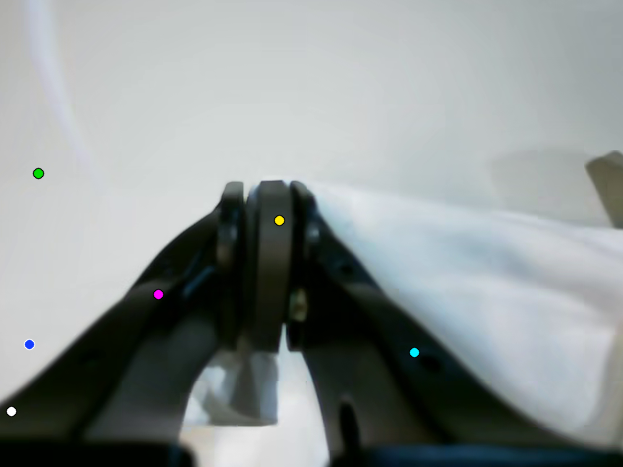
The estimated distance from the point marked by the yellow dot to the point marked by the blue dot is 141 mm.
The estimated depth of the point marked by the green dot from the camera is 188 mm.
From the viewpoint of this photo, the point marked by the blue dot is 159 mm away.
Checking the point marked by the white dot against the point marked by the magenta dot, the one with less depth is the point marked by the white dot.
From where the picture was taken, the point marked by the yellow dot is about 97 mm away.
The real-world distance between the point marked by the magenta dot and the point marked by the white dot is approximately 29 mm.
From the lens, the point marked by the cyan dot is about 67 mm away.
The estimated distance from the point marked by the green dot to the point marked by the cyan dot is 206 mm.
